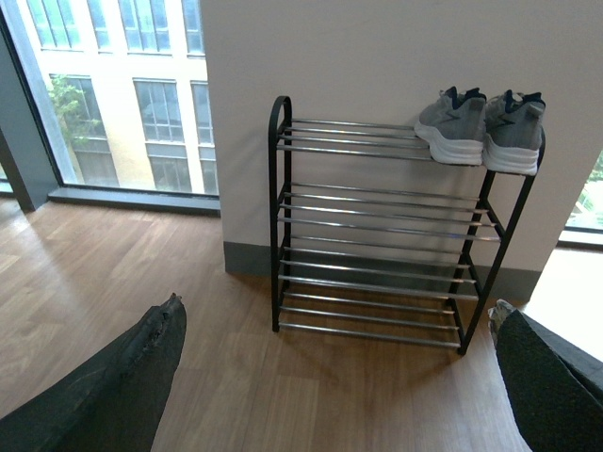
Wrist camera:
which is deeper the point at <427, 400> or the point at <72, 287>
Tell me briefly.
The point at <72, 287>, I'd say.
What distance separates the point at <457, 95> from the point at <427, 400>? Tell me briefly.
Close to 0.615 m.
Depth to the point at <149, 116>, please. Answer in a sentence.
It's roughly 1.277 m from the lens.
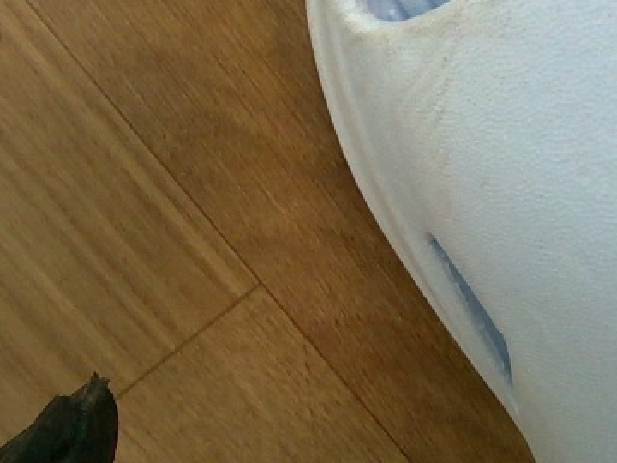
which is deeper the point at <533, 177> or the point at <149, 398>
Tell me briefly.
The point at <149, 398>, I'd say.
What distance separates the point at <24, 62> from the point at <533, 177>? Tell me briefly.
Close to 0.111 m.
Depth to the point at <384, 256>, please. Answer in a sentence.
It's roughly 0.135 m from the lens.
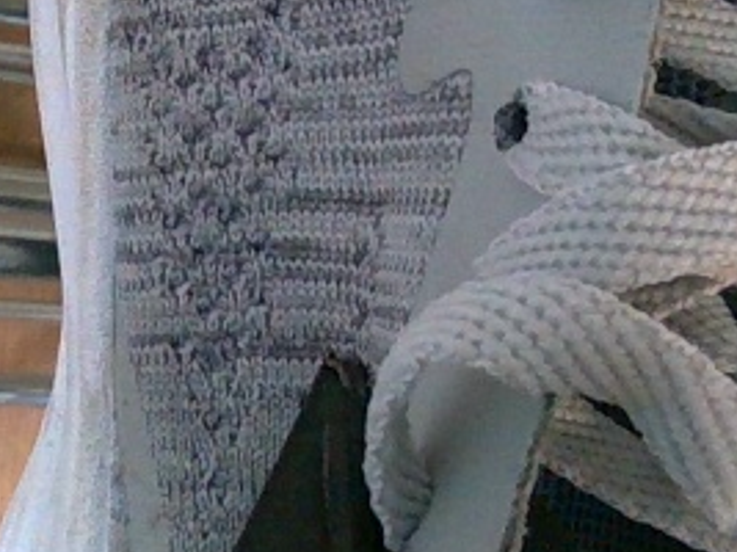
which is deeper the point at <249, 213> or the point at <467, 393>
Tell me briefly.
The point at <249, 213>, I'd say.
What distance separates the point at <467, 393> from the point at <583, 131>? Tell me briefly.
Close to 0.022 m.
Depth to the point at <583, 131>, please. Answer in a sentence.
It's roughly 0.080 m from the lens.
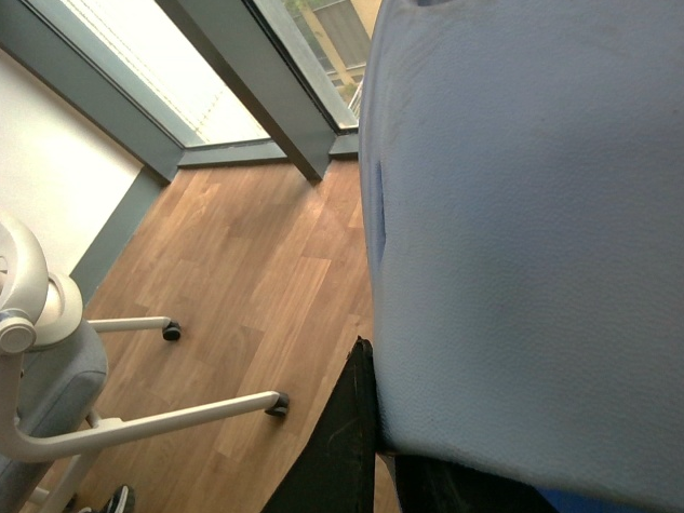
which is deeper the point at <142, 300> or the point at <214, 349>
Tell me briefly.
The point at <142, 300>, I'd say.
What distance separates the point at <29, 456> from the point at <82, 367>? Tell me briefly.
Close to 0.133 m.
Depth to the point at <82, 367>, please. Answer in a sentence.
It's roughly 0.629 m from the lens.
